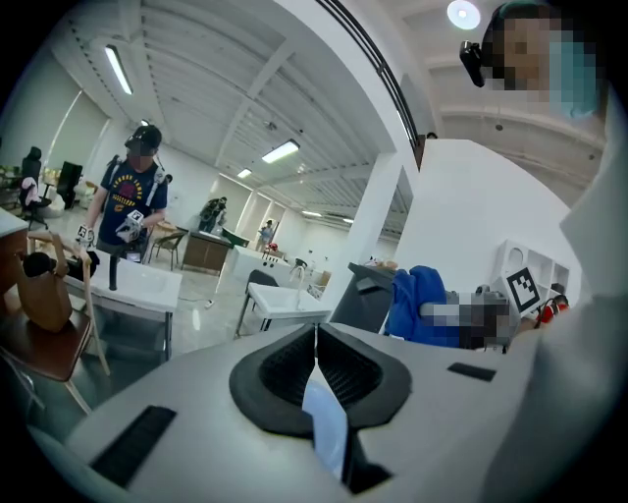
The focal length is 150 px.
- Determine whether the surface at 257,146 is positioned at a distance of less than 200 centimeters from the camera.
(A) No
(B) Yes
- (A) No
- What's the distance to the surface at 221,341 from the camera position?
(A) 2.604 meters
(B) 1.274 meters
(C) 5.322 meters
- (B) 1.274 meters
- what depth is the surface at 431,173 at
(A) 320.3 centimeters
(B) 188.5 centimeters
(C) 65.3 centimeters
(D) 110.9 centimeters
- (B) 188.5 centimeters
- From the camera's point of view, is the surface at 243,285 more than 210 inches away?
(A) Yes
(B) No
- (B) No
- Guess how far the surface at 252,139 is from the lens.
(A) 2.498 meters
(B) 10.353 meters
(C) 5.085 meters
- (A) 2.498 meters
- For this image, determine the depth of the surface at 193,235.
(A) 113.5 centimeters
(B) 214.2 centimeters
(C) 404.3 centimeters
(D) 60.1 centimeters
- (B) 214.2 centimeters
